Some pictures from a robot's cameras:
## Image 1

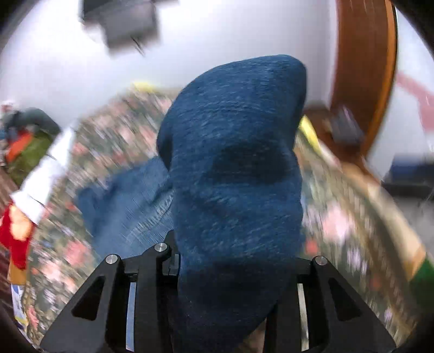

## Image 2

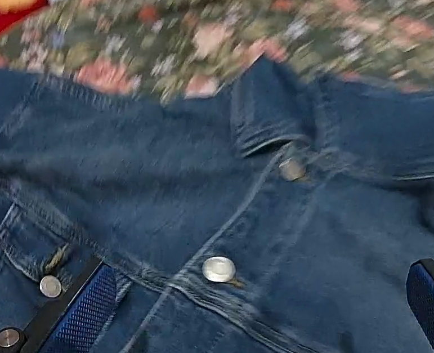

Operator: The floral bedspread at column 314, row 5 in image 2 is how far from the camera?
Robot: 473 millimeters
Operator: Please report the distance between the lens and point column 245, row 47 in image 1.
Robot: 1134 millimeters
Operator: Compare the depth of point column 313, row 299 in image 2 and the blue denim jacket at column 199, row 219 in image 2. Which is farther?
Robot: the blue denim jacket at column 199, row 219 in image 2
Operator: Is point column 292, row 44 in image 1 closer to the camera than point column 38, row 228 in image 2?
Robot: no
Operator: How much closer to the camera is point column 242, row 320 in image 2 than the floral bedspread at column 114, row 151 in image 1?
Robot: 254 millimeters
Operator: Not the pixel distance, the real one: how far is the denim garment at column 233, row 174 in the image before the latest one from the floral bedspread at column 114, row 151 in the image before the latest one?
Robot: 500 millimeters
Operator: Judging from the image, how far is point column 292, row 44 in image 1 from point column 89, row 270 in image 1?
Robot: 2037 millimeters
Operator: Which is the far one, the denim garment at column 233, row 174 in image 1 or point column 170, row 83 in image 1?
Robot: point column 170, row 83 in image 1
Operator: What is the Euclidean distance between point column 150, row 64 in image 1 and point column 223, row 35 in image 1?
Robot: 636 millimeters
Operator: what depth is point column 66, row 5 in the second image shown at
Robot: 380 millimeters
